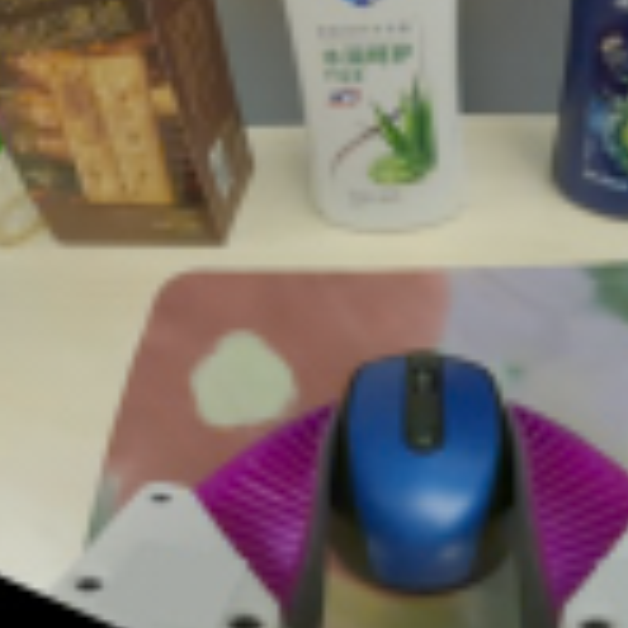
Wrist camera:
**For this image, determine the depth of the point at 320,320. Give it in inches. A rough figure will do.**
About 10 inches from the camera.

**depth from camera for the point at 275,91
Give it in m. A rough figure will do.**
The point at 275,91 sits about 0.45 metres away.

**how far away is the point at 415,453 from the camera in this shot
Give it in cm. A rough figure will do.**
The depth is 13 centimetres.

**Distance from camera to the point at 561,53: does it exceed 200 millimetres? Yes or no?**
Yes

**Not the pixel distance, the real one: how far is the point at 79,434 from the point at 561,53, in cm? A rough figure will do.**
About 42 centimetres, straight-line.

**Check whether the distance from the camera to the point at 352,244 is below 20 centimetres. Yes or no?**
No

